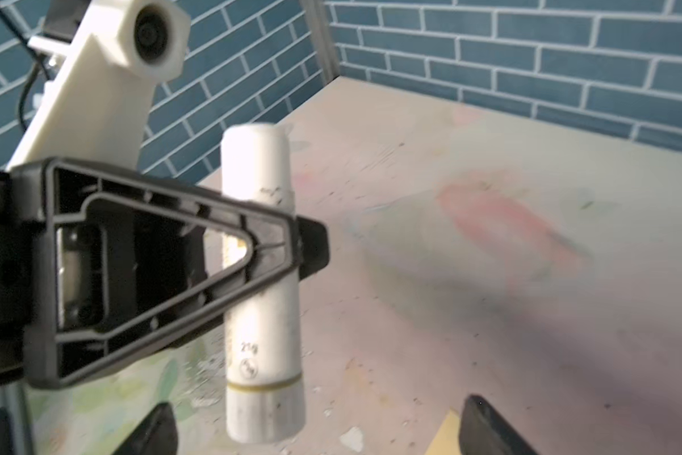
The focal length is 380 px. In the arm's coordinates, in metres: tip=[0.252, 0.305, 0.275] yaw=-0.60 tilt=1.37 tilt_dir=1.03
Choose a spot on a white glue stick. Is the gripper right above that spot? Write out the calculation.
White glue stick: pixel (263, 343)
Where the gripper would land: below the image
Offset right in the image: about -0.015 m
Offset up in the image: about 0.024 m
Image right, in the arm's axes = (cos(yaw), sin(yaw)) = (cos(-0.60), sin(-0.60)) = (0.825, -0.565)
Image up, in the arm's axes = (-sin(yaw), cos(yaw)) = (0.565, 0.825)
Move = offset right * image right + offset up * image up = -0.015 * (0.825, -0.565) + 0.024 * (0.565, 0.825) = (0.001, 0.028) m
Target = tip + move = (0.252, 0.305) + (0.001, 0.028) = (0.253, 0.333) m
Length of the move = sqrt(0.001^2 + 0.028^2) = 0.028 m
Lined up (within 0.02 m)? 0.028 >= 0.02, so no
